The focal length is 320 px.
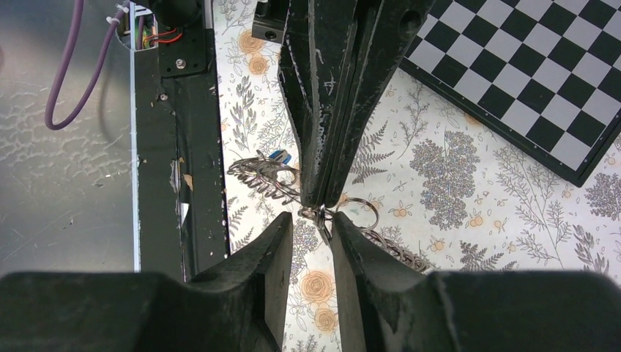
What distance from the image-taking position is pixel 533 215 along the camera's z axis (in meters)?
0.400

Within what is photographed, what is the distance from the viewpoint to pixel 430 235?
405 mm

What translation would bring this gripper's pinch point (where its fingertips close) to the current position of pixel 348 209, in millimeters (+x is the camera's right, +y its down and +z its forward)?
(47, 21, 268)

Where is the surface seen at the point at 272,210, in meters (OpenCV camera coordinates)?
(-0.054, 0.041, 0.425)

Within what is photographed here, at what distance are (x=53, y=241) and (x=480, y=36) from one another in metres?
0.650

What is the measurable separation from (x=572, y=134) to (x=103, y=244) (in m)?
0.631

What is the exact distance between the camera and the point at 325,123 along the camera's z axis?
0.125 m

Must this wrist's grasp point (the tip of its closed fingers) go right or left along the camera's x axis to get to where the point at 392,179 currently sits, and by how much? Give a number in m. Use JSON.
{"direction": "right", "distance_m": 0.105}

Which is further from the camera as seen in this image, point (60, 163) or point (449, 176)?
point (60, 163)

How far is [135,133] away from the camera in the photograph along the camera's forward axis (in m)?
0.454

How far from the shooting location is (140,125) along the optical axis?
0.454 meters

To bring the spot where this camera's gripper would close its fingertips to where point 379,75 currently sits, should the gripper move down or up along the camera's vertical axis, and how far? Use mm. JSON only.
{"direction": "up", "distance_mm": 58}

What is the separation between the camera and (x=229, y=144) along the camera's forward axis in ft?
1.452

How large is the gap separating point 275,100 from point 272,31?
0.283 metres

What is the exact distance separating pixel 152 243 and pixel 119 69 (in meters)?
0.268

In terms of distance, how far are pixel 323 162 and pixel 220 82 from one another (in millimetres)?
381

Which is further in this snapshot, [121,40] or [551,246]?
[121,40]

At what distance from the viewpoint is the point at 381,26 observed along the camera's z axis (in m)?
0.113

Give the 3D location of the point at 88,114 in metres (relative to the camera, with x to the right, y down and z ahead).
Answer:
(-0.333, -0.097, 0.465)

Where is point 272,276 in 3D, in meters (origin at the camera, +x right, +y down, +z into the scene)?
(-0.010, 0.024, 0.078)

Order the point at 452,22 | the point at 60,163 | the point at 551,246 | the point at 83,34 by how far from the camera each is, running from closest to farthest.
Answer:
the point at 551,246 → the point at 452,22 → the point at 60,163 → the point at 83,34

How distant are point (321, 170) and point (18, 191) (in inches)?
21.18

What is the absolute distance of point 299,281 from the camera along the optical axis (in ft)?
1.340

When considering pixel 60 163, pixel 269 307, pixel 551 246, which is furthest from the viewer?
pixel 60 163

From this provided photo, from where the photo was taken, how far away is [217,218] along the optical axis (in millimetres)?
428

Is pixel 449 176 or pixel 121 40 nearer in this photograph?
pixel 449 176

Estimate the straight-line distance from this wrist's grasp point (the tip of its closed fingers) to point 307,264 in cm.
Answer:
27.7
